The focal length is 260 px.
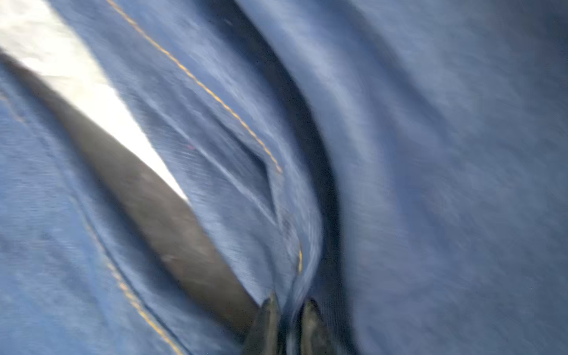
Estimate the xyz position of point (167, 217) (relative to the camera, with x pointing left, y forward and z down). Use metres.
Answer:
(0.051, 0.116, 0.016)

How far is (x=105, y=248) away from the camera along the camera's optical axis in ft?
0.37

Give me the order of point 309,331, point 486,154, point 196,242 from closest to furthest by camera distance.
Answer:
point 309,331
point 486,154
point 196,242

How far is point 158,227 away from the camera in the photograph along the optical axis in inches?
4.58

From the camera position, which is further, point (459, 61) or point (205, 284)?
point (205, 284)

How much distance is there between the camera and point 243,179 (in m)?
0.11

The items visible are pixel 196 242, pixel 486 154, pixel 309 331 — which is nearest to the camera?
pixel 309 331

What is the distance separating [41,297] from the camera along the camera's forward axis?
121 mm

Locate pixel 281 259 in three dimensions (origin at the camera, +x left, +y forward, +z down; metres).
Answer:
(0.001, 0.115, 0.033)

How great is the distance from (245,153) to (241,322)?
0.07m

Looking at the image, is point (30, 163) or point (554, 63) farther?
point (30, 163)

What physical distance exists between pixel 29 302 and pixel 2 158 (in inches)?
2.44

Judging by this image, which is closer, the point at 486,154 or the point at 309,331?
the point at 309,331

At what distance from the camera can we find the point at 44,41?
0.347 feet

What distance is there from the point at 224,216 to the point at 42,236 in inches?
3.17

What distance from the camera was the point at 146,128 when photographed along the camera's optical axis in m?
0.11

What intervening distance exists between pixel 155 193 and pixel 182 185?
0.55 inches

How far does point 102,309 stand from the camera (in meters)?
0.12

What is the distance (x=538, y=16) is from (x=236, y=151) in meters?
0.12

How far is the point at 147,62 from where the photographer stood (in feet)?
0.33

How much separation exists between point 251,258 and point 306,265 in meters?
0.02

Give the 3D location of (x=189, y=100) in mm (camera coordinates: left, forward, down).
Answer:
(37, 103, -28)

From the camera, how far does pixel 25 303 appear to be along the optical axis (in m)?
0.12
